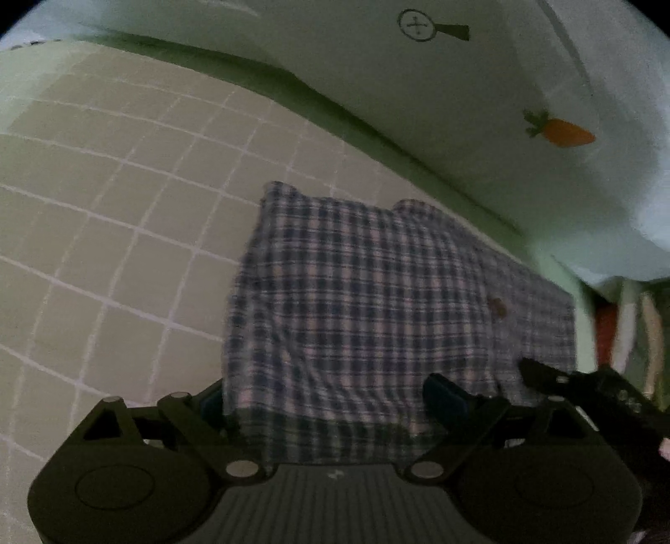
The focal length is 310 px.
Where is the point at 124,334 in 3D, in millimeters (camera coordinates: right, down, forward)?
(-93, 14, 119)

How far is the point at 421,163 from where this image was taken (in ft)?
0.905

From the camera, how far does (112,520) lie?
0.035m

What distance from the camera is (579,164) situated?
215mm

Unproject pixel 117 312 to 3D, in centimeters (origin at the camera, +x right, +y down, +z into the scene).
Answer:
(-9.9, 0.4, 12.0)

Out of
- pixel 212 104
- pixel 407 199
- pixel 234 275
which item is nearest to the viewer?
pixel 234 275

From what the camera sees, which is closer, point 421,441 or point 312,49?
point 421,441

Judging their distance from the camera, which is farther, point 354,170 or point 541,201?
point 541,201

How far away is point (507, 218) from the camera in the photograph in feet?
1.077

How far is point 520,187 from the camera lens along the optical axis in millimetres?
288

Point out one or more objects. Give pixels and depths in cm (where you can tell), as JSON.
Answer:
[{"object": "brown button", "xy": [497, 308]}, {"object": "green checked sheet", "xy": [125, 250], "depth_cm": 13.0}, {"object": "folded blue-and-white plaid shirt", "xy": [377, 302]}]

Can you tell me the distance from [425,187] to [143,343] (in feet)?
0.827

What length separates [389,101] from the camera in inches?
9.21

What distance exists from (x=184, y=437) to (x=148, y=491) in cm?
2.6

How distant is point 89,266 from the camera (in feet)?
0.388

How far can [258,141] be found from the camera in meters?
0.194

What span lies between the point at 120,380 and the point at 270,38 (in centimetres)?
28.9

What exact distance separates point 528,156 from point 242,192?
0.274m
